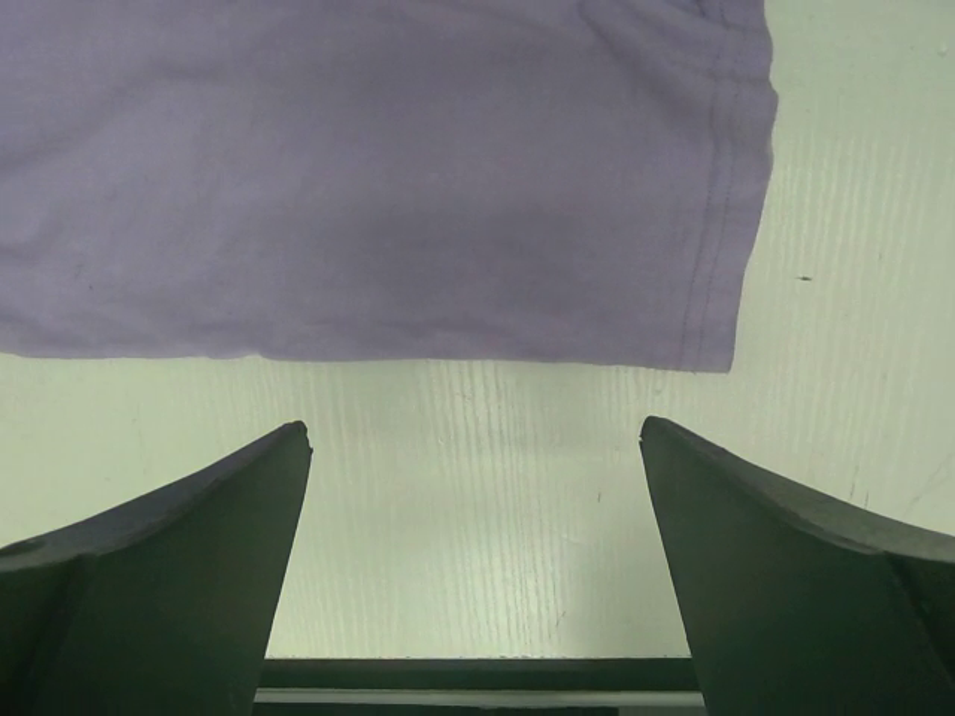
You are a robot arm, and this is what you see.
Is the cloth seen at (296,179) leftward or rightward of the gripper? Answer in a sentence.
The cloth seen at (296,179) lies to the gripper's left.

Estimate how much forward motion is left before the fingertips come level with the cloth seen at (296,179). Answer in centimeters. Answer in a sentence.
The cloth seen at (296,179) lies ahead of the gripper tips, along the gripper axis, by 11.5 cm.

